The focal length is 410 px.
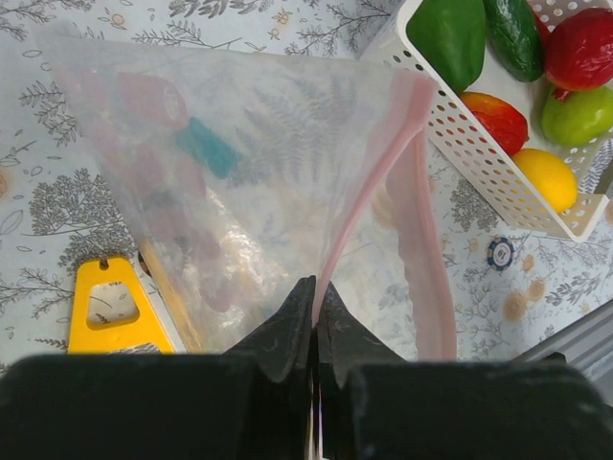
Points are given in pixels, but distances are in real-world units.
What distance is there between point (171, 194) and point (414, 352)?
265 millimetres

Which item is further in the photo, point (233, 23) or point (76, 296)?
point (233, 23)

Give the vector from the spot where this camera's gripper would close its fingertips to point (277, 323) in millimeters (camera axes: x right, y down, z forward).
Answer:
(-10, 2, -51)

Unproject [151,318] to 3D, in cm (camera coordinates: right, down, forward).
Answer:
(-12.1, 7.0, 32.5)

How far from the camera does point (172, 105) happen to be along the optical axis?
320 mm

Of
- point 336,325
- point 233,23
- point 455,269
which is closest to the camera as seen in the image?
point 336,325

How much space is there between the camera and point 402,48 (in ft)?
1.054

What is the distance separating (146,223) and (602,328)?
0.609 metres

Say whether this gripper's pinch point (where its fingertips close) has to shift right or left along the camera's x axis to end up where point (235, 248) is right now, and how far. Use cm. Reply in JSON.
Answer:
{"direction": "left", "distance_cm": 5.8}

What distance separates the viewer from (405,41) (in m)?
0.312

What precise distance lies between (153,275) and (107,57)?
0.555 ft

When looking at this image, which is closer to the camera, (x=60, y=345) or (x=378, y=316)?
(x=60, y=345)

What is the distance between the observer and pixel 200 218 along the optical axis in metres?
0.323

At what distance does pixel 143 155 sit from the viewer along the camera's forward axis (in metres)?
0.320

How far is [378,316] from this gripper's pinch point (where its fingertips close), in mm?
254

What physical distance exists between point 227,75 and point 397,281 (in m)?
0.233

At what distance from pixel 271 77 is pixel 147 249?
0.172 meters

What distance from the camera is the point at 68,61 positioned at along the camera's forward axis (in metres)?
0.302

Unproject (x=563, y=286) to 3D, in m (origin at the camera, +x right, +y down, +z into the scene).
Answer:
(0.338, 0.074, 0.524)

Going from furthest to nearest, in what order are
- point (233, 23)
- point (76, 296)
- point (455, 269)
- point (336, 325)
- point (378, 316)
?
point (455, 269) → point (378, 316) → point (233, 23) → point (76, 296) → point (336, 325)

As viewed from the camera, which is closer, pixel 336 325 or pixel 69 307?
pixel 336 325

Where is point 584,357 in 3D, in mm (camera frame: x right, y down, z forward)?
(385, 177, 549)

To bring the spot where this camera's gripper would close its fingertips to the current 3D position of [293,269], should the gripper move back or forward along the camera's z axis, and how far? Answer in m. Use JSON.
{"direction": "forward", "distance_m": 0.165}

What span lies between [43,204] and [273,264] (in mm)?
173

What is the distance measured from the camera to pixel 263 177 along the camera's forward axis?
321 millimetres

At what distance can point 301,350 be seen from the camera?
0.275 ft

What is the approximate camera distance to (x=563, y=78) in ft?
1.315
